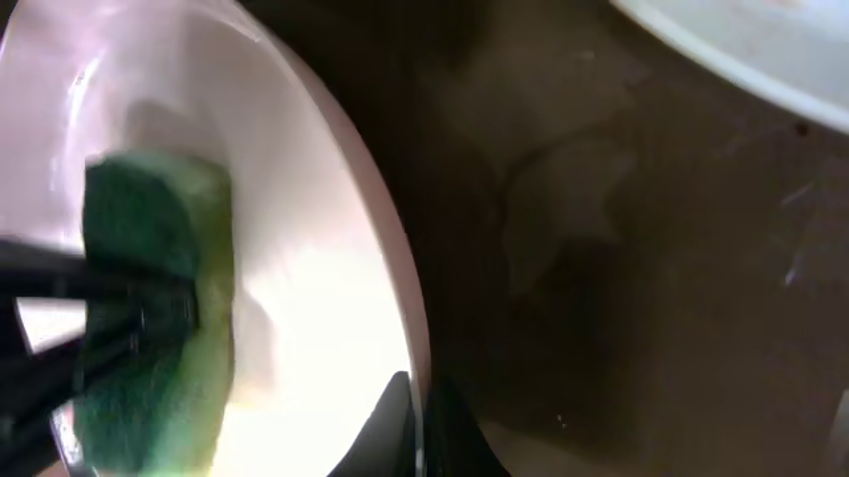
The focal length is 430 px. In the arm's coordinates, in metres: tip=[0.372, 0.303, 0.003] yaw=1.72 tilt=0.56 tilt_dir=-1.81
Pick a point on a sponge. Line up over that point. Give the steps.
Sponge: at (149, 415)
Where the gripper would land: (441, 373)
Error right in the image ≈ -0.077 m
Error up in the image ≈ -0.022 m
Image right, in the arm's axes = (cos(yaw), sin(yaw)) = (cos(1.72), sin(1.72)) = (-0.149, 0.989)
Image up, in the arm's axes = (-sin(yaw), cos(yaw)) = (-0.989, -0.149)
Move = error right × image right + error up × image up = -0.077 × (-0.149, 0.989) + (-0.022) × (-0.989, -0.149) = (0.033, -0.073) m
New position = tip + move = (0.372, 0.303) + (0.033, -0.073) = (0.405, 0.230) m
Length of the move = √(0.033² + (-0.073)²) = 0.080 m
Lined up before the move (within 0.02 m)? 0.080 ≥ 0.02, so no
